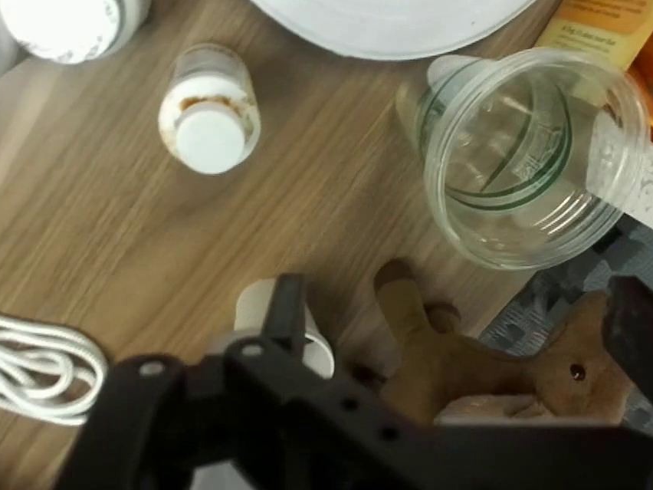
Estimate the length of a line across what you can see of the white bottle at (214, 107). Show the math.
Real size ≈ 4.0 cm
Opposite edges: (159, 121), (254, 98)
Apparent size = √((254 - 159)² + (121 - 98)²) = 98 px
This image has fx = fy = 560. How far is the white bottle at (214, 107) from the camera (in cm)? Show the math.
Depth = focal length · real size / apparent size = 560 · 4.0 / 98 = 22.9 cm
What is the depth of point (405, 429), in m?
0.086
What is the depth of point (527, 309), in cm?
126.4
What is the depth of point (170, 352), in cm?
37.5
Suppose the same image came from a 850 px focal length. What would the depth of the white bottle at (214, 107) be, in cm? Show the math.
Depth = focal length · real size / apparent size = 850 · 4.0 / 98 = 34.7 cm
